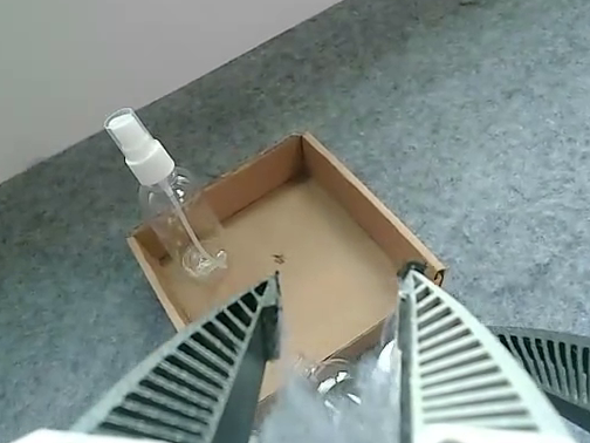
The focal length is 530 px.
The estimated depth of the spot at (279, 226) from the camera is 40.2 cm.
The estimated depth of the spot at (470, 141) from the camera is 42.4 cm.
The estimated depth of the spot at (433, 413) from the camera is 8.7 cm.
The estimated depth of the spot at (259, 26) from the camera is 51.7 cm.
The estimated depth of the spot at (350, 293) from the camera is 36.3 cm.
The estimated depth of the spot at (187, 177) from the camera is 32.6 cm.
